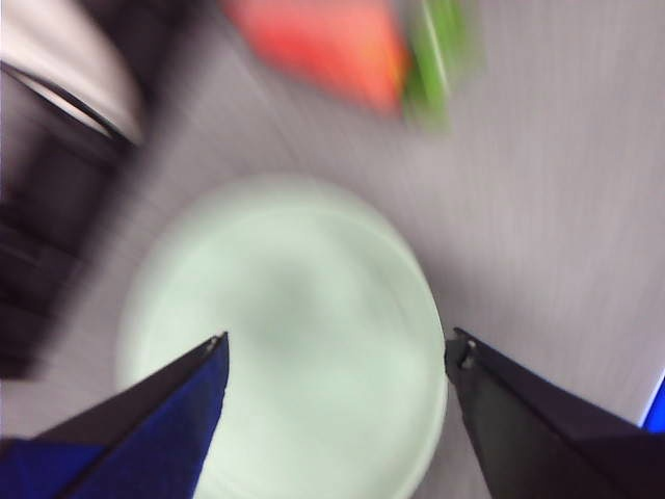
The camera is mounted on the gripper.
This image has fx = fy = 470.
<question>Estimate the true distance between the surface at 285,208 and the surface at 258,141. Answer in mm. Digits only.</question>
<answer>64</answer>
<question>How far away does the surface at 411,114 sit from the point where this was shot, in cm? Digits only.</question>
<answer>32.6</answer>
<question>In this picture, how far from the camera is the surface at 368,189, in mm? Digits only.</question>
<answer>324</answer>
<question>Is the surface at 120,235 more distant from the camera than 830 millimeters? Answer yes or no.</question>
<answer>no</answer>
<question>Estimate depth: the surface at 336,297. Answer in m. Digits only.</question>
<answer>0.310</answer>
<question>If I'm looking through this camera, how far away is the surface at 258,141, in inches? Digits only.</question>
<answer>14.4</answer>
